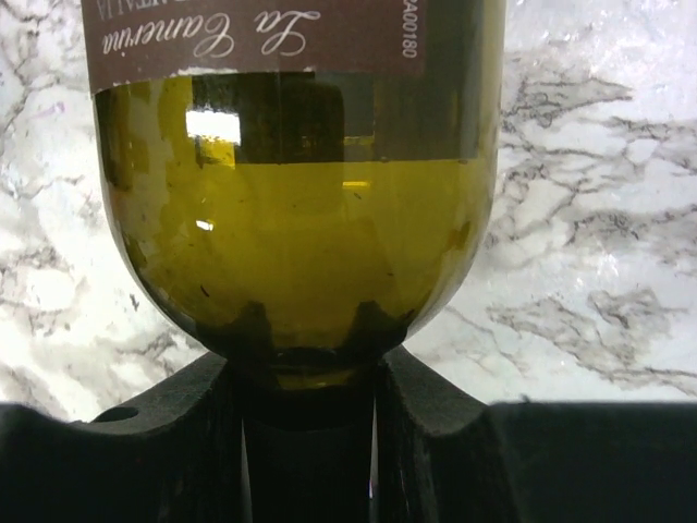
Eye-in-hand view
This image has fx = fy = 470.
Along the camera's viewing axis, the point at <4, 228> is 261 mm out.
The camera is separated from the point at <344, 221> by 76 mm.
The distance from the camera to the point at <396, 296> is 85 mm.
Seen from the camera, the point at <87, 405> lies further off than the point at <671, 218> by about 99 mm.
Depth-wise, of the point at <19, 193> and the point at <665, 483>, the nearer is the point at <665, 483>.
